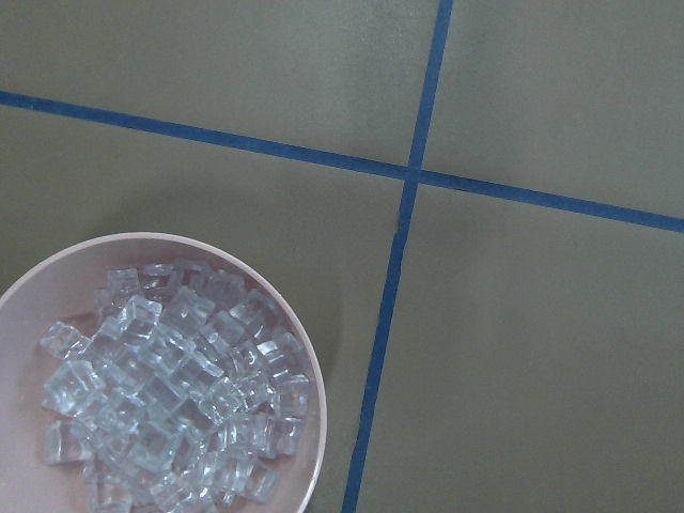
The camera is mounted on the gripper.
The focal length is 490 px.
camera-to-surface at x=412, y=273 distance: 36.2 centimetres
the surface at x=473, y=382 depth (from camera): 35.9 centimetres
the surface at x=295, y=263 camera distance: 36.3 centimetres
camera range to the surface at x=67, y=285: 29.8 centimetres
